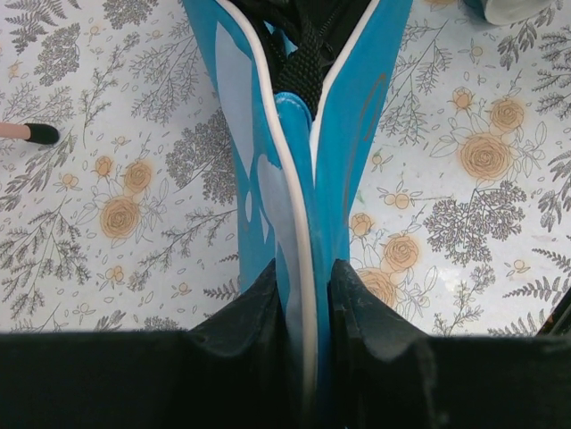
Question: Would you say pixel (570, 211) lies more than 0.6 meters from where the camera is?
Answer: no

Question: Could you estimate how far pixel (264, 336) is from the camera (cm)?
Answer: Looks like 7.6 centimeters.

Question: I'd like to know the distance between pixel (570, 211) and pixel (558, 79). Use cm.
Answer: It comes to 11.3 centimeters.

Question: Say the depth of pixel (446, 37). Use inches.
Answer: Around 13.1 inches.

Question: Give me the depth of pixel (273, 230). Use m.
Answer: About 0.100 meters from the camera.

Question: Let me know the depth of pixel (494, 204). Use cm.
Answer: 29.3 centimeters from the camera.

